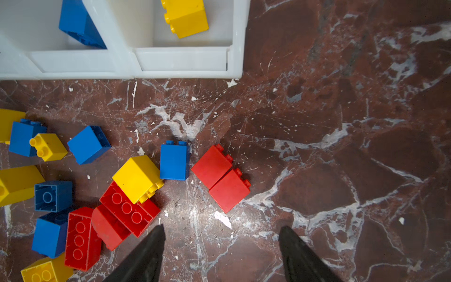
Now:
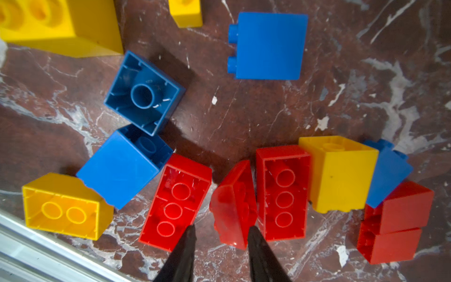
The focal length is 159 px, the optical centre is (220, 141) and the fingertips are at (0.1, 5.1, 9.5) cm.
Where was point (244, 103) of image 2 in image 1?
[101, 169]
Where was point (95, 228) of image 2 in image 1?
[55, 278]
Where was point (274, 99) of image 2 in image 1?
[112, 157]
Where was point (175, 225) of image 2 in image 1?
[82, 250]
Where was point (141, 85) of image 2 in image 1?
[45, 193]
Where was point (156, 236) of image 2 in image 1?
[74, 260]
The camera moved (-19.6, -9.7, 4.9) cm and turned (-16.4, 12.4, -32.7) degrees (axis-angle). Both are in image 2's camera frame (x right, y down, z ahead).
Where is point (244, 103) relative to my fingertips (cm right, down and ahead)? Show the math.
Match in image 1: (101, 169)
Lens distortion: small
With the camera's turn undone = (101, 169) rotated by (16.4, -12.4, 32.7) degrees = (47, 25)
Parallax in x = 47 - 244 = -197 px
Pixels from centre = 47 - 220 = -173 px
Depth = (focal length · move right - pixels from centre · move ahead) / parallax = (159 · (-19.6) - (-173) · 4.9) / (-197) = (-3116.4 - (-847.7)) / (-197) = -2268.7 / (-197) = 11.5 cm
Right of the camera ≈ 1.7 cm
Down from the camera ≈ -2.6 cm
Offset = (right, down, depth) - fingertips = (1.7, -2.6, 11.5) - (0.1, 5.1, 9.5) = (1.6, -7.7, 2.0) cm
If I closed now, would that point be between the fingertips? no
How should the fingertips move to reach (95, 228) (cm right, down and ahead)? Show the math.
Match in image 1: (55, 278)
Lens distortion: small
With the camera's turn undone = (55, 278) rotated by (16.4, -12.4, 32.7) degrees = (-60, 112)
Parallax in x = -60 - 95 = -155 px
Pixels from centre = -60 - 220 = -280 px
Depth = (focal length · move right - pixels from centre · move ahead) / parallax = (159 · (-19.6) - (-280) · 4.9) / (-155) = (-3116.4 - (-1372)) / (-155) = -1744.4 / (-155) = 11.3 cm
Right of the camera ≈ -9.0 cm
Down from the camera ≈ 5.8 cm
Offset = (right, down, depth) - fingertips = (-9.0, 5.8, 11.3) - (0.1, 5.1, 9.5) = (-9.1, 0.7, 1.8) cm
If I closed now, would that point be between the fingertips? no
